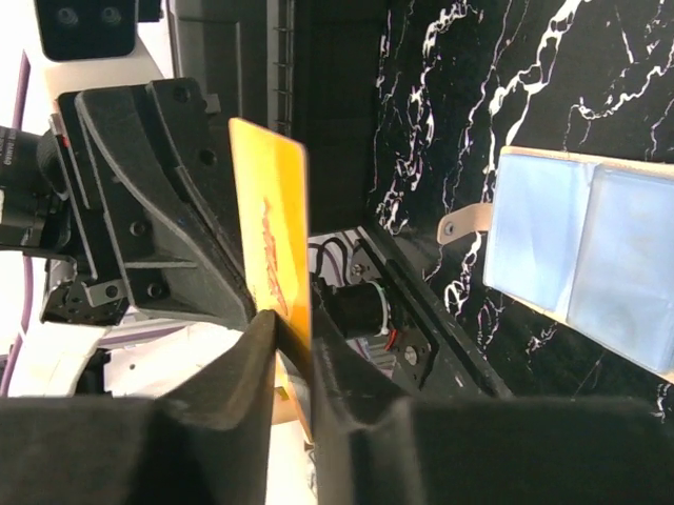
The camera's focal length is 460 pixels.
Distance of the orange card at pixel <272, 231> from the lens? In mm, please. That's 120 mm.
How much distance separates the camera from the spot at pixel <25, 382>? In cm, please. Looks like 38.5 cm.
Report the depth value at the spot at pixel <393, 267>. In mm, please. About 515 mm from the camera.
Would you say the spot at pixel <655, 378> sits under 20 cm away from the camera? Nope
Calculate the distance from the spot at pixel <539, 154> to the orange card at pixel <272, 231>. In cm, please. Approximately 24.0 cm.
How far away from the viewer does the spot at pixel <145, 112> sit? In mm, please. 194 mm.
